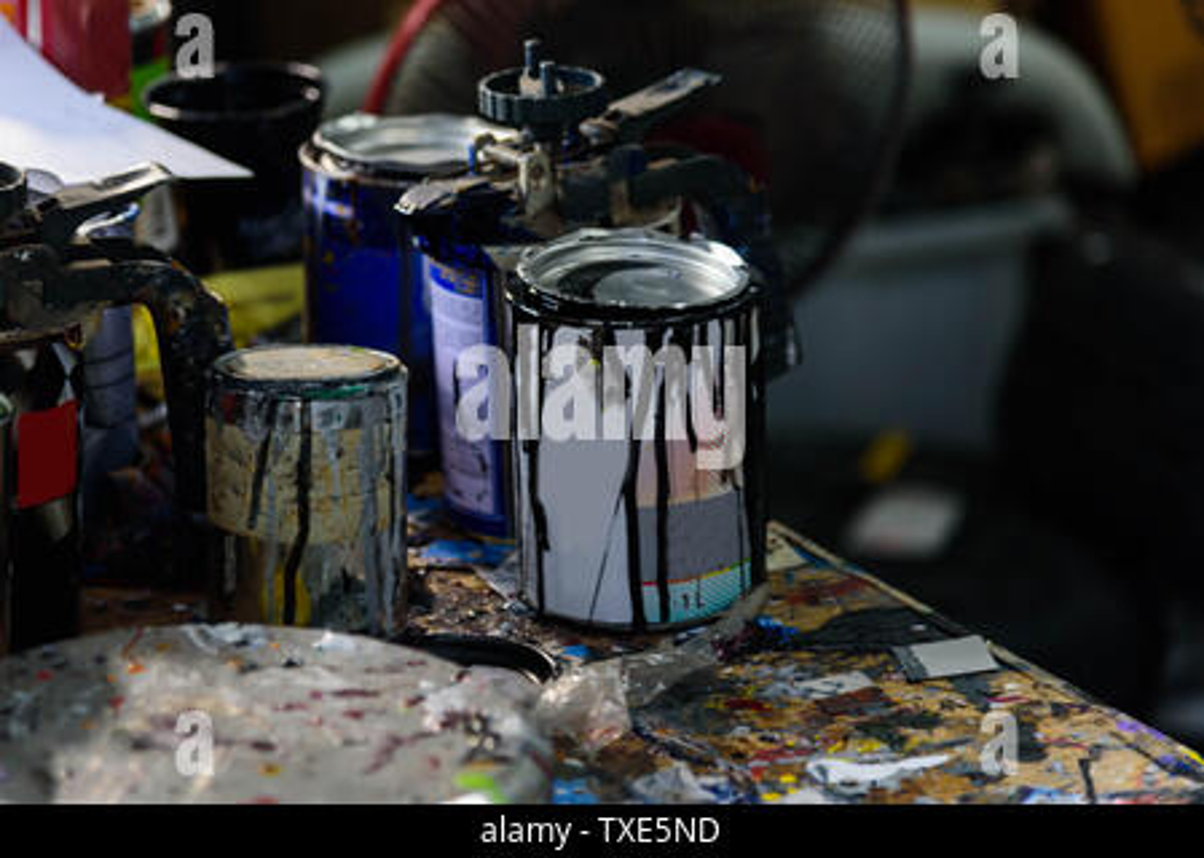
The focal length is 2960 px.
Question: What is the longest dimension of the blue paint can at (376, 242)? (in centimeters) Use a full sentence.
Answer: In the real world, the longest dimension of the blue paint can at (376, 242) is about 15.3 cm.

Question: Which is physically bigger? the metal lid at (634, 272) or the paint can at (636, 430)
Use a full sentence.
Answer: Of the metal lid at (634, 272) and the paint can at (636, 430), the bigger one in real life is the paint can.

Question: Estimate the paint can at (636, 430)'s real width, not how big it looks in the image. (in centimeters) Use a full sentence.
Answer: The physical width of the paint can at (636, 430) comes out to 9.9 cm.

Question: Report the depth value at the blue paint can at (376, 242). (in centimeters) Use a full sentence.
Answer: Relative to the camera, the blue paint can at (376, 242) sits at a depth of 130.8 cm.

